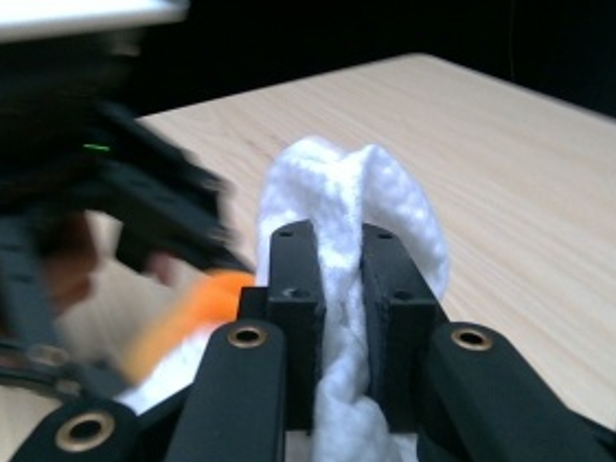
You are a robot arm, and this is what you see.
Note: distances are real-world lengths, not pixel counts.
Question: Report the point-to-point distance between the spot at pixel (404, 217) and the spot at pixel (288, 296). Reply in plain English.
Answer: That's roughly 1.8 in.

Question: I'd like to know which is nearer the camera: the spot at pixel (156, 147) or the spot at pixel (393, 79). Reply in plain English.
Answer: Pretty sure it's the spot at pixel (156, 147).

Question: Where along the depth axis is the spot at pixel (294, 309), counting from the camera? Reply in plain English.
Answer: I'd estimate 2.9 in.

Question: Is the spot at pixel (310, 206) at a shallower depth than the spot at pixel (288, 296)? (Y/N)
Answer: N

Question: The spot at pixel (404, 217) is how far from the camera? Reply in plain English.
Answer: 4.4 in from the camera.

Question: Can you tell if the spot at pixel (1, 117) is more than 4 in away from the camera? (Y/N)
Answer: Y

